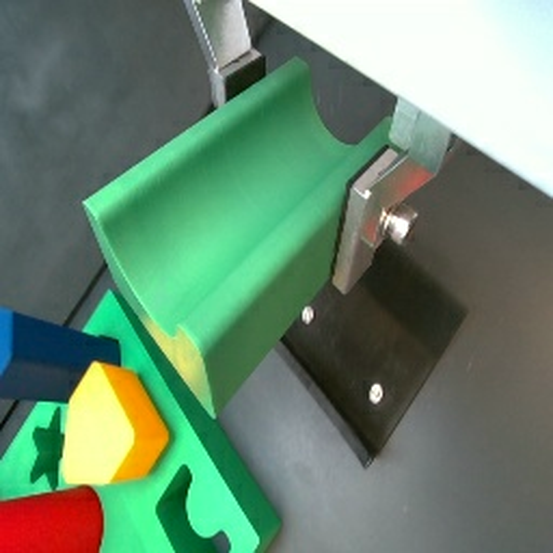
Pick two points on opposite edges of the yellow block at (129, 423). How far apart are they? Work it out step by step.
Actual size ≈ 6.9 cm
Opposite edges: (68, 423), (163, 423)
Size in pixels = 163 − 68 = 95 px
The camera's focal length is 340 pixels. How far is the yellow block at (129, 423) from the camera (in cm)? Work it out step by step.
Distance from the camera = focal length × actual size / size in pixels = 340 × 6.9 / 95 = 24.7 cm
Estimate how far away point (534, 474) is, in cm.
23.1
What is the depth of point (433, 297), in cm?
24.8
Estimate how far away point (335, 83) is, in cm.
36.2
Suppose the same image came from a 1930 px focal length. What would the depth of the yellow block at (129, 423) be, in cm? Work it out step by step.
Distance from the camera = focal length × actual size / size in pixels = 1930 × 6.9 / 95 = 140.2 cm
